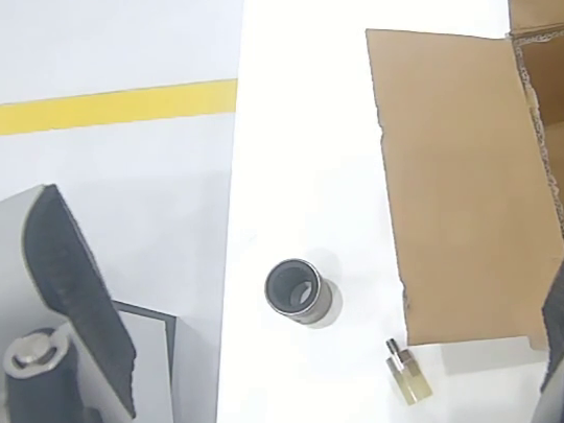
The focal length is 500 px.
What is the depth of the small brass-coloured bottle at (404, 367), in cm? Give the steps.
Physical size ≈ 6.3 cm
Opposite edges: (390, 339), (421, 400)
Size in the image = √((421 − 390)² + (400 − 339)²) = 68 px
Depth = focal length × physical size / size in the image = 500 × 6.3 / 68 = 46.3 cm
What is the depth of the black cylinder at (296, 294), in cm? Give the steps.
Physical size ≈ 4.9 cm
Opposite edges: (279, 313), (318, 272)
Size in the image = √((318 − 279)² + (313 − 272)²) = 57 px
Depth = focal length × physical size / size in the image = 500 × 4.9 / 57 = 43.0 cm
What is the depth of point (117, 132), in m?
1.319
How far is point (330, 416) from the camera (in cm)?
47.0
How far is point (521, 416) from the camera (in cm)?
44.8
